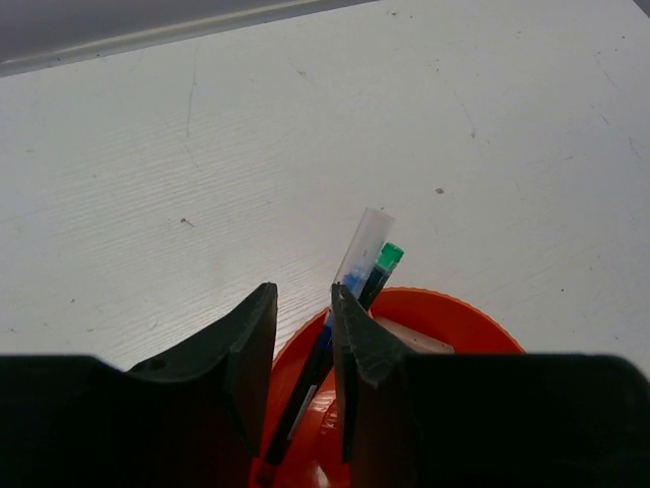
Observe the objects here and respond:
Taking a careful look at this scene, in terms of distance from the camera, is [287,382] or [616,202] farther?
[616,202]

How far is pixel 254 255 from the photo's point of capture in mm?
288

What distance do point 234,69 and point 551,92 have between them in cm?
31.5

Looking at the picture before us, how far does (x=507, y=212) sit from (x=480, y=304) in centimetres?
8.9

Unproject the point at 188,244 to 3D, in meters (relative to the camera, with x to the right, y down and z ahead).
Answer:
(-0.092, -0.002, 0.283)

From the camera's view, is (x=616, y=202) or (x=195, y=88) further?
(x=616, y=202)

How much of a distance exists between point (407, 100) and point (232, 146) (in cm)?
16.7

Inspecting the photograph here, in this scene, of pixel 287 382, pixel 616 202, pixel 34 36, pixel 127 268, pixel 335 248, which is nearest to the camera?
pixel 287 382

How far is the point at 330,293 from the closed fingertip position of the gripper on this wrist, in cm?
14.0

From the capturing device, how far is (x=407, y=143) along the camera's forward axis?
34.6cm

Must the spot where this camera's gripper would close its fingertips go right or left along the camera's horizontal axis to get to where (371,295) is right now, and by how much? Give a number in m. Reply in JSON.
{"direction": "right", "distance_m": 0.030}

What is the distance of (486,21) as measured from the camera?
0.421 metres

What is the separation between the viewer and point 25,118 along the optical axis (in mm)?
299

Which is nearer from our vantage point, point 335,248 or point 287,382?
point 287,382

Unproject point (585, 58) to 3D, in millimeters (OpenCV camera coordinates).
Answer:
(290, -205, 426)

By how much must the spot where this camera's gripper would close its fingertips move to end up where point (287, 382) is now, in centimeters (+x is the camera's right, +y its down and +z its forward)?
(-0.8, 4.6, 3.7)

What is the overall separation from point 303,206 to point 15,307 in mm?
202

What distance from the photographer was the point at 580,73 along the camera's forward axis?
0.416 metres

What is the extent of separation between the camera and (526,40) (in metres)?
0.421

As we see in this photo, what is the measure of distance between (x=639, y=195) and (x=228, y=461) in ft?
1.449

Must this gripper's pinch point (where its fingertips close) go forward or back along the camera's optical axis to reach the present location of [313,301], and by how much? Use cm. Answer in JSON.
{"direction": "forward", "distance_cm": 13.4}

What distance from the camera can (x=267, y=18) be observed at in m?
0.380

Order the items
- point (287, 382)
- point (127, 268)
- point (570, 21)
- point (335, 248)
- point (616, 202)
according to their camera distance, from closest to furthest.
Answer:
point (287, 382) → point (127, 268) → point (335, 248) → point (616, 202) → point (570, 21)

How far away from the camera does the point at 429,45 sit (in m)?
0.394

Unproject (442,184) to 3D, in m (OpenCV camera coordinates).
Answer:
(0.106, -0.054, 0.337)

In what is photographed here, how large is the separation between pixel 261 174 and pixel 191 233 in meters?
0.071

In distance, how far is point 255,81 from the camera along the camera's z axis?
34.4 centimetres
